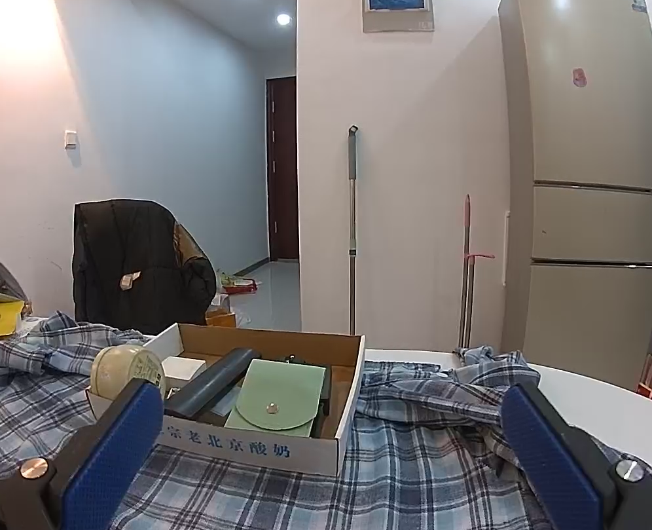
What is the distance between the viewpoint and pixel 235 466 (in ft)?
0.958

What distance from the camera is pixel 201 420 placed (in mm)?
329

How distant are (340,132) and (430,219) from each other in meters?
0.556

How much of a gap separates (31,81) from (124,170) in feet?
3.052

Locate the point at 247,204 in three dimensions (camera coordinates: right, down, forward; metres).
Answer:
(-0.833, -0.641, 4.209)

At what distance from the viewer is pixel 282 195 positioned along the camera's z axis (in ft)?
15.172

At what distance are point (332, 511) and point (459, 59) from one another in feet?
5.799

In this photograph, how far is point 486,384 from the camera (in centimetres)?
36.9

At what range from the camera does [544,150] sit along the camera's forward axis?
43.03 inches

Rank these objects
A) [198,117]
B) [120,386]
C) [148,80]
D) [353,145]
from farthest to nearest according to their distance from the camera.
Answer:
[198,117] > [148,80] > [353,145] > [120,386]

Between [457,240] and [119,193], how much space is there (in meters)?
2.028

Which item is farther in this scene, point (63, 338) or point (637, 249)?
point (637, 249)

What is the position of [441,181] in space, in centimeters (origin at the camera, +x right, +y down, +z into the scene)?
(49.5, -36.0, 165.5)

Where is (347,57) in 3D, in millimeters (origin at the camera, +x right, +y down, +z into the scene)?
(98, -938, 1656)

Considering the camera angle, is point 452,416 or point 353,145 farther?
point 353,145

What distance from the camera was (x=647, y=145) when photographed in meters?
0.968

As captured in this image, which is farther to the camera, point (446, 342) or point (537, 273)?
point (446, 342)

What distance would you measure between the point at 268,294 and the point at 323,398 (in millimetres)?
3119

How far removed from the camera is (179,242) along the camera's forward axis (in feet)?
5.266

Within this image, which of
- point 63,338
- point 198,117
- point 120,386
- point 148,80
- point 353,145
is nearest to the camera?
point 120,386

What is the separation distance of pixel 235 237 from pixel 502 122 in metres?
2.965

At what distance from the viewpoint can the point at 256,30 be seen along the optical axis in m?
3.457

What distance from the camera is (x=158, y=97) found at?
2599mm
